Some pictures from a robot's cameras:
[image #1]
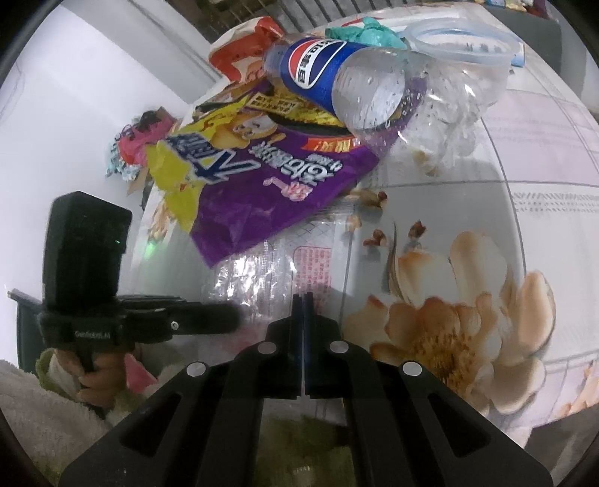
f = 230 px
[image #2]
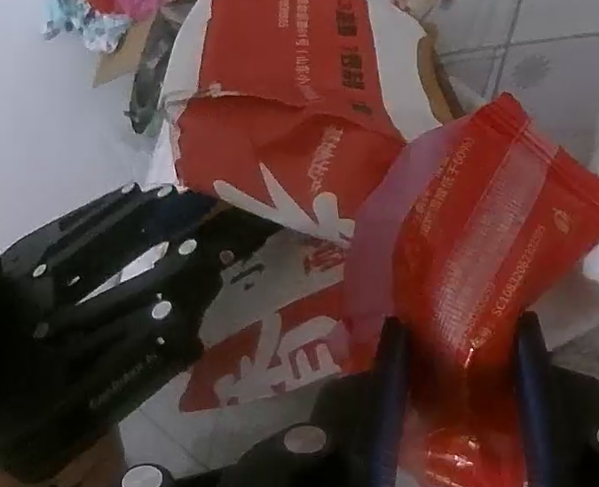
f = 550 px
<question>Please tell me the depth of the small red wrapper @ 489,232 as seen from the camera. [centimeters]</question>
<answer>11.8 centimetres</answer>
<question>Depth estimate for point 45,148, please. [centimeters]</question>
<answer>131.0 centimetres</answer>
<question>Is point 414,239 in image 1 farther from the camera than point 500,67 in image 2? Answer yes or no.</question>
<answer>No</answer>
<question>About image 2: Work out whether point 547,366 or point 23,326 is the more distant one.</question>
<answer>Point 23,326</answer>
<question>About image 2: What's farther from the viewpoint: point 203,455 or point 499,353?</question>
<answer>Point 203,455</answer>
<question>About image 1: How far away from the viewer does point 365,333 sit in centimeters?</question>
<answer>11.2 centimetres</answer>
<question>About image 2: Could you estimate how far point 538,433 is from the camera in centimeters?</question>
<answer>8.2 centimetres</answer>
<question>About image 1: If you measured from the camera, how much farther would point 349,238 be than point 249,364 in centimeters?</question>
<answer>6.7 centimetres</answer>
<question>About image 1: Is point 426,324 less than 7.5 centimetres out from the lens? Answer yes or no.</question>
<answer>No</answer>
